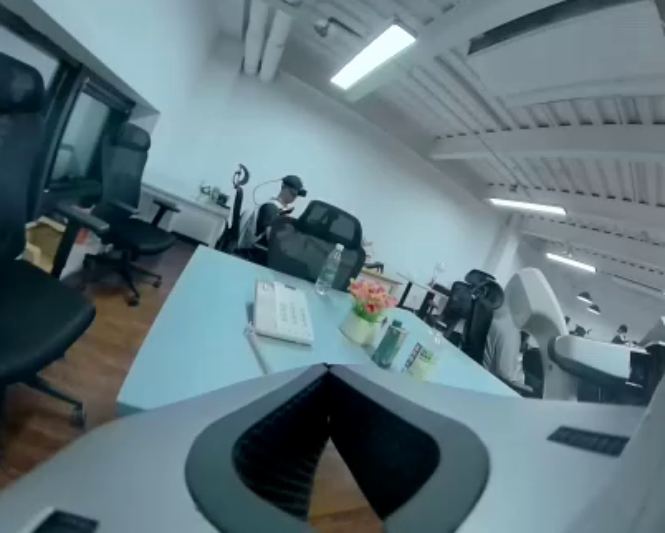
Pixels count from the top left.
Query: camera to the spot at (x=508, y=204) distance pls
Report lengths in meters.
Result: approximately 3.861 m
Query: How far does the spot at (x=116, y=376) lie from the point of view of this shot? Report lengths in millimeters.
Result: approximately 964 mm
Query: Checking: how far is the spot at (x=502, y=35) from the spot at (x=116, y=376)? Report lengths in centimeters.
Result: approximately 327.6 cm
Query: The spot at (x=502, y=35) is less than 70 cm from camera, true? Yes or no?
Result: no
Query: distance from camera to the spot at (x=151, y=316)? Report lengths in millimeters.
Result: approximately 1516 mm
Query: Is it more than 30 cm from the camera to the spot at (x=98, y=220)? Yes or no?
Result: yes
